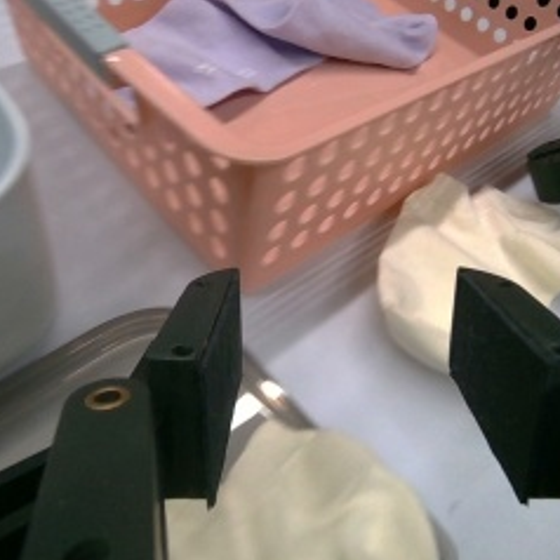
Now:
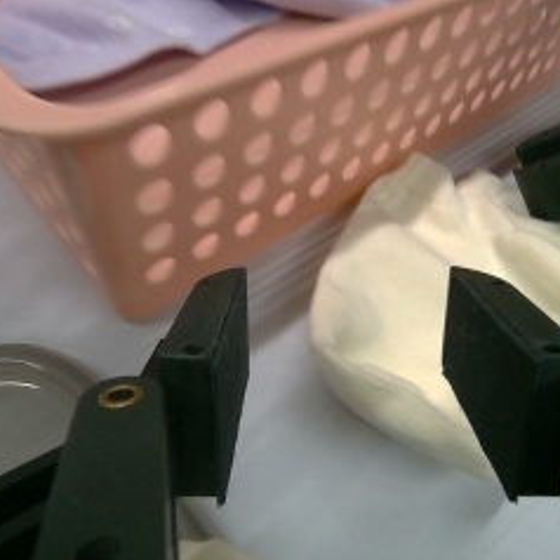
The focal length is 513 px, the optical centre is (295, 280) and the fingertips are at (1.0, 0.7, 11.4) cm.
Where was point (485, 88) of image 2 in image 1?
[491, 123]
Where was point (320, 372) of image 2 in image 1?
[384, 327]
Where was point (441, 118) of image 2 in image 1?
[458, 146]
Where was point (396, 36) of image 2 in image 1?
[438, 94]
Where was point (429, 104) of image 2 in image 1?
[452, 137]
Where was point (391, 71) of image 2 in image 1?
[431, 116]
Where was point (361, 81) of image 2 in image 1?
[412, 124]
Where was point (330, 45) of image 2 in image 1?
[402, 104]
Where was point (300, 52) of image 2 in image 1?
[385, 110]
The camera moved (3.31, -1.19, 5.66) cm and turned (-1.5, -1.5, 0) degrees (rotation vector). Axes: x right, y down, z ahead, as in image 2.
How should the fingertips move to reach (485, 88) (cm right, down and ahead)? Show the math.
Match in image 1: (491, 123)
Lens distortion: small
With the camera's turn undone = (491, 123) rotated by (1.5, 1.5, 0) degrees = (508, 106)
Shift in x = 508 - 485 = 23 px
Pixels from centre = 508 - 295 = 213 px
Depth = (focal length * move right - pixels from centre * move ahead) / shift = (513 * 3.31 - 213 * 5.66) / 23 = (1698.03 - 1205.58) / 23 = 492.45 / 23 = 21.4 cm
Right of the camera ~ 8.0 cm
Down from the camera ~ -8.1 cm
Offset = (right, down, depth) - fingertips = (8.0, -8.1, 21.4) - (1.0, 0.7, 11.4) = (7.0, -8.8, 10.0) cm
If I closed now, would that point be between the fingertips? no
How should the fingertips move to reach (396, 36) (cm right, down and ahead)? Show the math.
Match in image 1: (438, 94)
Lens distortion: small
With the camera's turn undone = (438, 94) rotated by (1.5, 1.5, 0) degrees = (454, 77)
Shift in x = 454 - 396 = 58 px
Pixels from centre = 454 - 295 = 159 px
Depth = (focal length * move right - pixels from centre * move ahead) / shift = (513 * 3.31 - 159 * 5.66) / 58 = (1698.03 - 899.94) / 58 = 798.09 / 58 = 13.8 cm
Right of the camera = (x - centre x) * depth / focal length = (396 - 295) * 13.8 / 513 = 2.7 cm
Down from the camera = (y - centre y) * depth / focal length = (36 - 280) * 13.8 / 513 = -6.6 cm
Offset = (right, down, depth) - fingertips = (2.7, -6.6, 13.8) - (1.0, 0.7, 11.4) = (1.7, -7.3, 2.4) cm
If I closed now, would that point be between the fingertips? no
